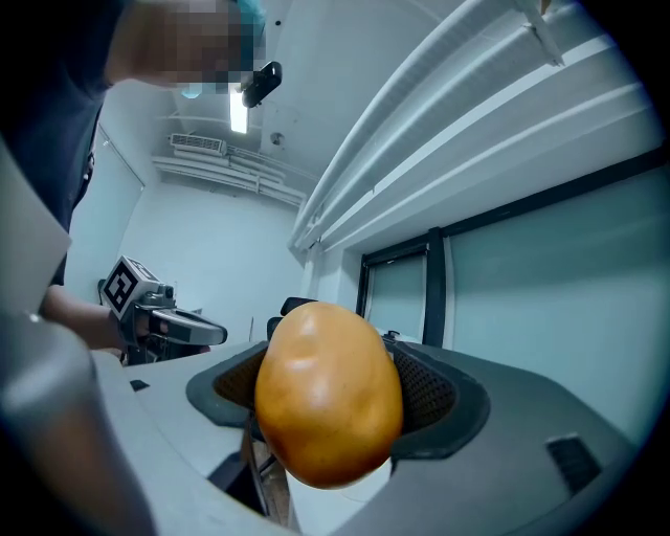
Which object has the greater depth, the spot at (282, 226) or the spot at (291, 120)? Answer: The spot at (282, 226) is deeper.
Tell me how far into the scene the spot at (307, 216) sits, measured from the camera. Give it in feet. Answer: It's roughly 5.3 feet from the lens.
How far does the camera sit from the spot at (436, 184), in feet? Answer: The camera is 2.7 feet from the spot at (436, 184).
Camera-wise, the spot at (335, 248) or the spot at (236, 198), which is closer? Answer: the spot at (335, 248)
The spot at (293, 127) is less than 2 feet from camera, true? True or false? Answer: false
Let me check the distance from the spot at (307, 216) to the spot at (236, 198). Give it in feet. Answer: Close to 6.0 feet.
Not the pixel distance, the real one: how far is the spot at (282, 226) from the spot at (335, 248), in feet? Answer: Around 4.1 feet.
